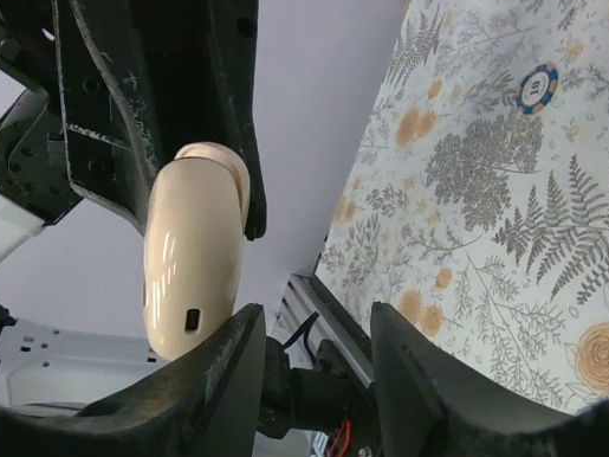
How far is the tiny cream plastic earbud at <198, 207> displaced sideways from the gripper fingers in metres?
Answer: 0.026 m to the left
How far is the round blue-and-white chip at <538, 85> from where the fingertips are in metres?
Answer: 0.339 m
